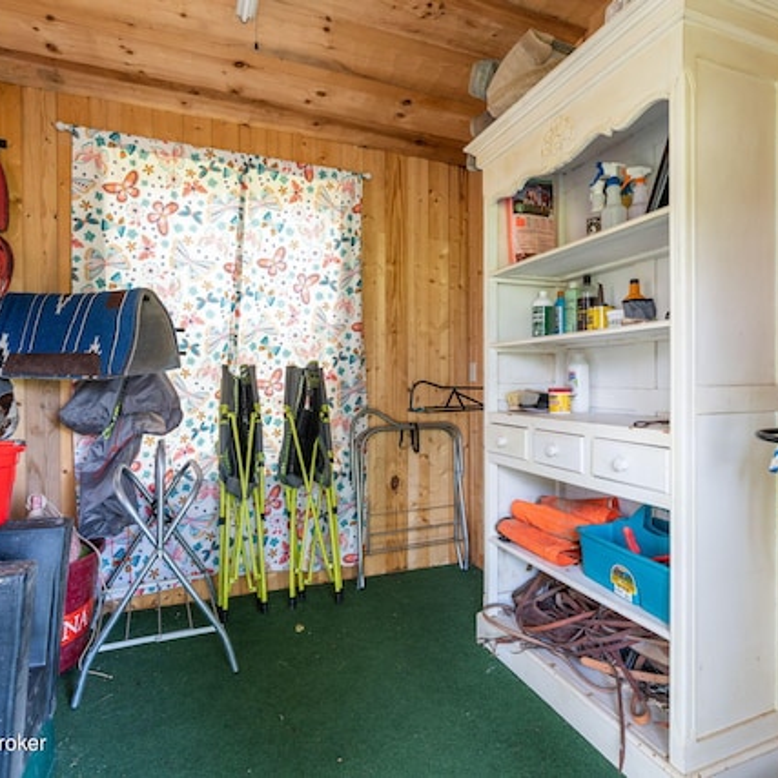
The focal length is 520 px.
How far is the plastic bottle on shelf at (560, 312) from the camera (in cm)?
208.2
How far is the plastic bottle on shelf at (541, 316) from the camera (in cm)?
212.3
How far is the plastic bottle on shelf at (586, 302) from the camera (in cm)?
201.2
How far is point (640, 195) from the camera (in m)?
1.794
